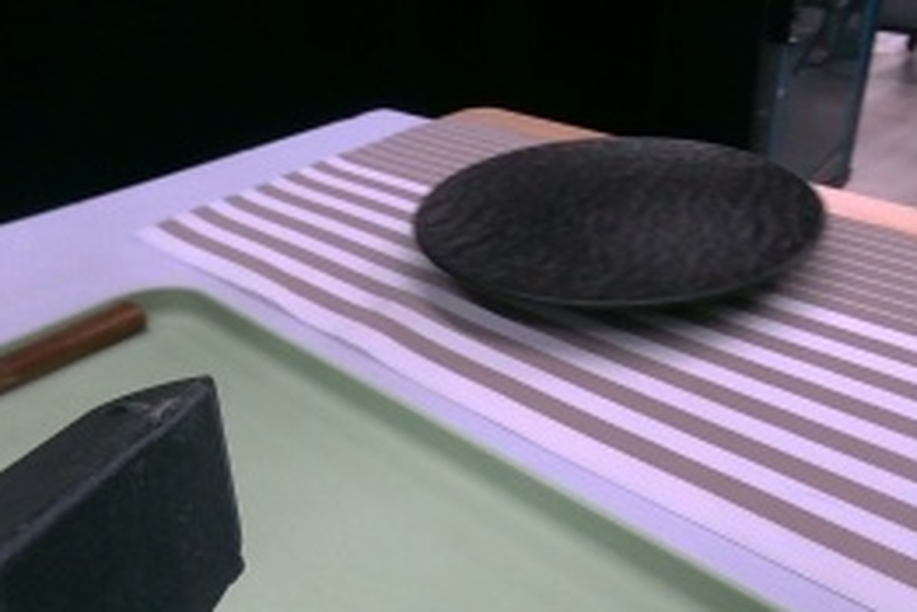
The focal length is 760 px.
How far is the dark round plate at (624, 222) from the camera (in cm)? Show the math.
Physical size ~ 20.0 cm
Opposite edges: (414, 222), (820, 222)
Size in the image = 820 - 414 = 406 px
Depth = focal length * physical size / size in the image = 760 * 20.0 / 406 = 37.4 cm
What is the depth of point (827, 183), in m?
1.998
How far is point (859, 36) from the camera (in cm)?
178.4
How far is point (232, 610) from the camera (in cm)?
22.1
